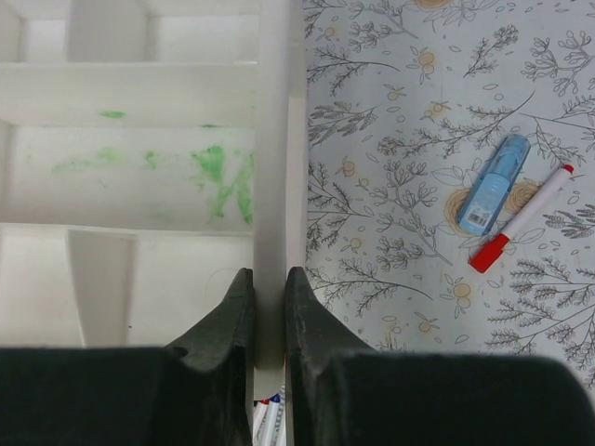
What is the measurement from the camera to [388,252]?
352mm

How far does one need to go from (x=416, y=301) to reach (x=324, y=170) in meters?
0.139

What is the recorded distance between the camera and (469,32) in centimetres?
35.5

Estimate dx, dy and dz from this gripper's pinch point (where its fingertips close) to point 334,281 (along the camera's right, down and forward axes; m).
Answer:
(0.042, 0.032, 0.212)

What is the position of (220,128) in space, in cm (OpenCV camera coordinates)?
(-4.1, -5.0, 21.0)

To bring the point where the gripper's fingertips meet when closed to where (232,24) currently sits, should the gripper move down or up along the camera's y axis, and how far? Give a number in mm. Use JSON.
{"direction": "up", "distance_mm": 127}

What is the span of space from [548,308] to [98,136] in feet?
1.117

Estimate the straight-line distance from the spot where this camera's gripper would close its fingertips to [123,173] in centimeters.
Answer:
11.5

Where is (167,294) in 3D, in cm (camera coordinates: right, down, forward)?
(-6.6, 3.6, 20.0)

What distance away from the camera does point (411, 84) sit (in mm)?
362

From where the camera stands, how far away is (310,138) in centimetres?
37.9

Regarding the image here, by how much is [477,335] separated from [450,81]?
21.5 cm

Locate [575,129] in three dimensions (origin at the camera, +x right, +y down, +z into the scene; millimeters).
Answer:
(218, -74, 328)

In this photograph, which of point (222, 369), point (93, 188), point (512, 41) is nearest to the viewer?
point (222, 369)

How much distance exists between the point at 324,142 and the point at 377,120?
0.051 m

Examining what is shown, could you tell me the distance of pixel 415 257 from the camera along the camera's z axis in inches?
13.64

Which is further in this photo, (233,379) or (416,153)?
(416,153)

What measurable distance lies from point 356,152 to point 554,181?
0.511ft

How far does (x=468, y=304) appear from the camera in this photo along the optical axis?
13.12 inches

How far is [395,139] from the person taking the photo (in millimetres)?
361

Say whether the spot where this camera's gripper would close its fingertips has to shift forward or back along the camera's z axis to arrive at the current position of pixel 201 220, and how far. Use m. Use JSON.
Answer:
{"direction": "forward", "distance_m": 0.055}

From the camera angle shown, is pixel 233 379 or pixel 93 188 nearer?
pixel 233 379

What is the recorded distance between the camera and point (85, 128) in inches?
8.49

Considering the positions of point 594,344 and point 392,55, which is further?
point 392,55

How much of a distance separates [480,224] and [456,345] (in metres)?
0.099

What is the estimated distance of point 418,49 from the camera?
0.364 m

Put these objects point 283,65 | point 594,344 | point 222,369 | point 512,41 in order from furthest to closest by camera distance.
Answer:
1. point 512,41
2. point 594,344
3. point 283,65
4. point 222,369
